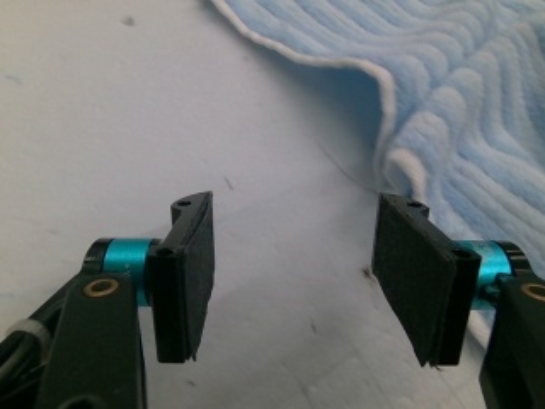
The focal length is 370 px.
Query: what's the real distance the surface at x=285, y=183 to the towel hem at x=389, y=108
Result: 0.055m.
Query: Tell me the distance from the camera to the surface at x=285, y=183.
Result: 0.139m.
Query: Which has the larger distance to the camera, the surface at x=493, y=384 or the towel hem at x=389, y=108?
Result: The towel hem at x=389, y=108.
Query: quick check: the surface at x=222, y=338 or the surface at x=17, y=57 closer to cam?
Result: The surface at x=222, y=338.
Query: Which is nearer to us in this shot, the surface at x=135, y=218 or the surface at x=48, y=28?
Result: The surface at x=135, y=218.
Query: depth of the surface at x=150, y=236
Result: 0.117m.
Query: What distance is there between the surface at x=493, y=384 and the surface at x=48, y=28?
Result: 0.201m.
